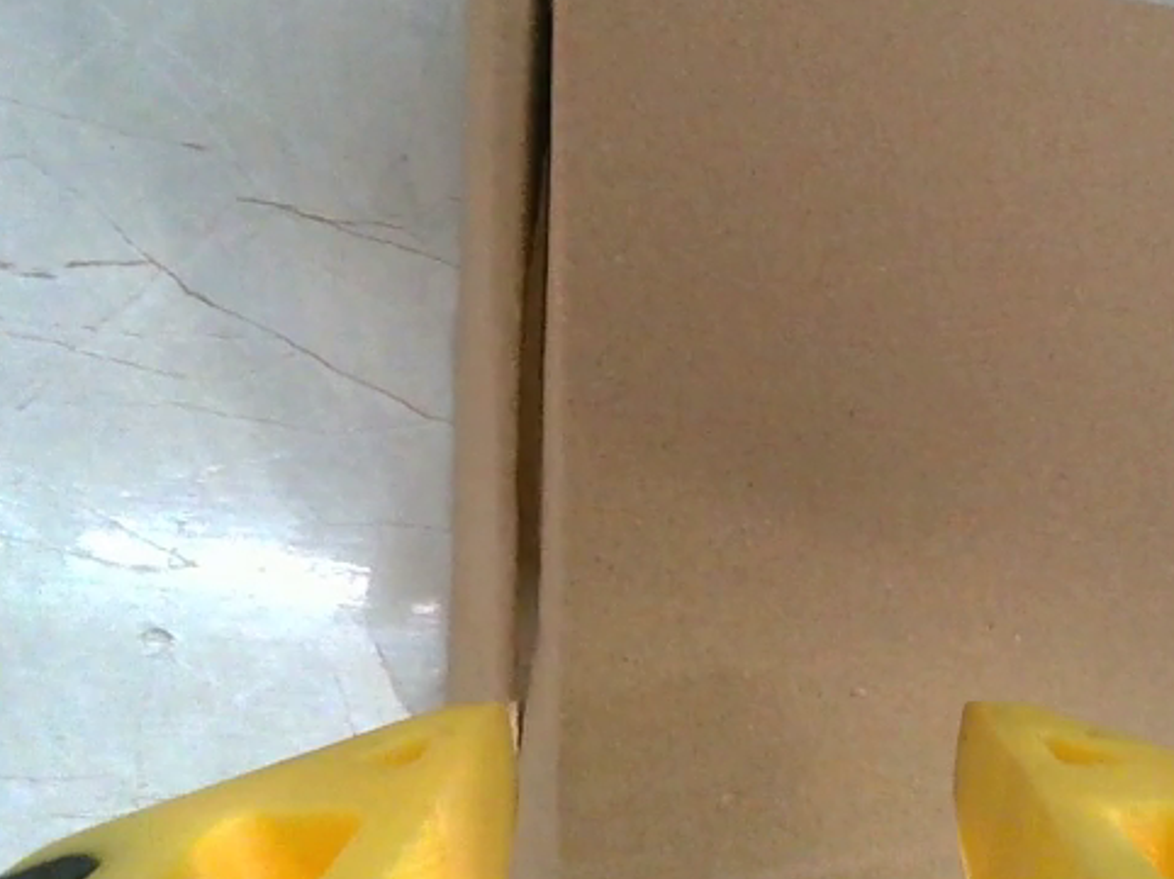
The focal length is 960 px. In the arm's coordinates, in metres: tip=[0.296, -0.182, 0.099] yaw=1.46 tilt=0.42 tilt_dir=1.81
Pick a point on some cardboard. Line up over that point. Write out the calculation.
Cardboard: at (1031, 342)
Where the gripper would land: (553, 466)
Error right in the picture ~ 0.052 m
Error up in the picture ~ 0.030 m
Picture right, in the arm's axes = (cos(yaw), sin(yaw)) = (cos(1.46), sin(1.46)) = (0.111, 0.994)
Picture up, in the arm's axes = (-sin(yaw), cos(yaw)) = (-0.994, 0.111)
Move = error right * picture right + error up * picture up = 0.052 * (0.111, 0.994) + 0.030 * (-0.994, 0.111) = (-0.024, 0.055) m
Goal = tip + move = (0.296, -0.182) + (-0.024, 0.055) = (0.272, -0.127) m
Distance to move = sqrt((-0.024)**2 + 0.055**2) = 0.060 m
Lined up already (within 0.02 m)? 0.060 >= 0.02, so no
